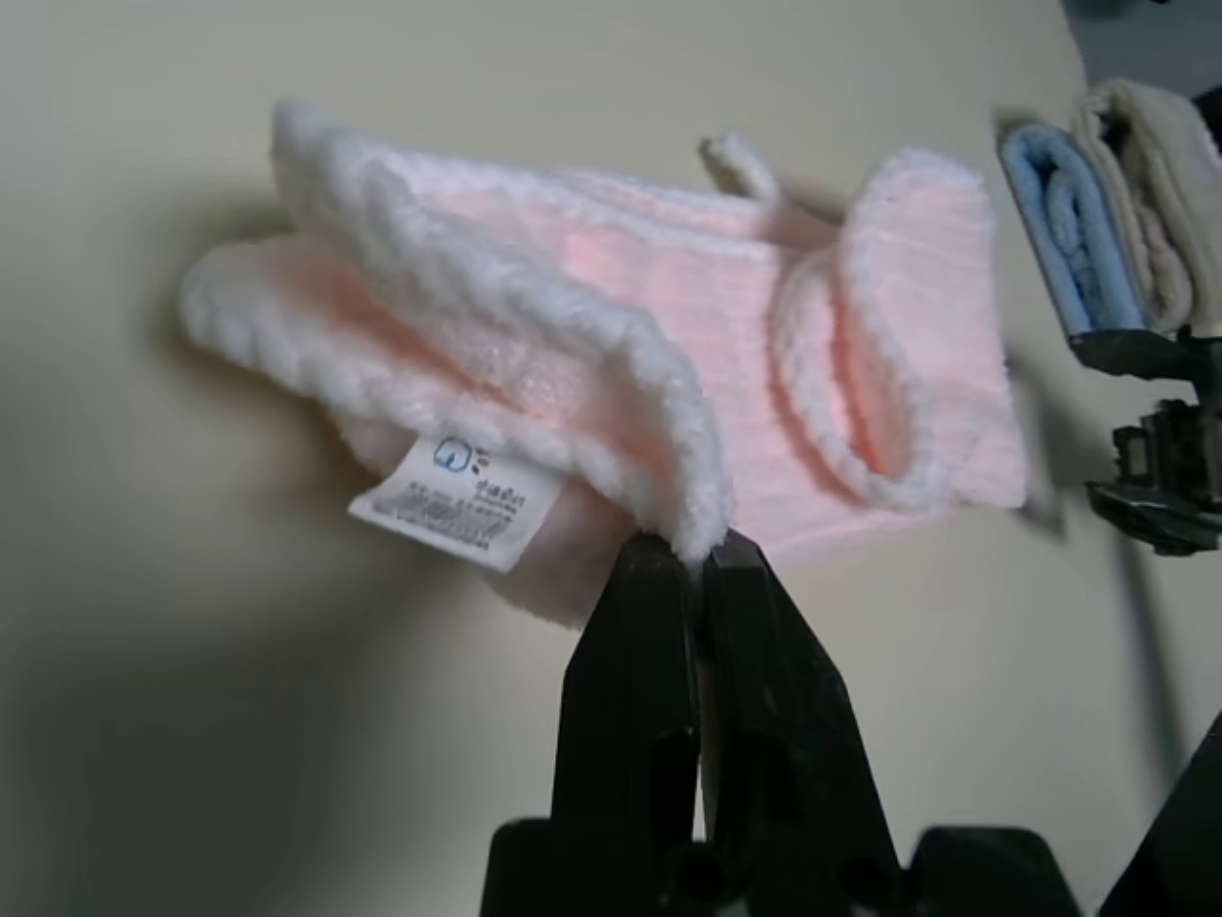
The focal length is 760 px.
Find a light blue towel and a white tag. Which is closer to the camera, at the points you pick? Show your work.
Light blue towel: at (1054, 182), depth ≈ 50.6 cm
White tag: at (478, 505), depth ≈ 11.9 cm
Comparison: 11.9 < 50.6
Closer: white tag
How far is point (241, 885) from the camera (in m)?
0.138
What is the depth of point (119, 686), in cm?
13.2
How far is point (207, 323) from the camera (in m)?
0.118
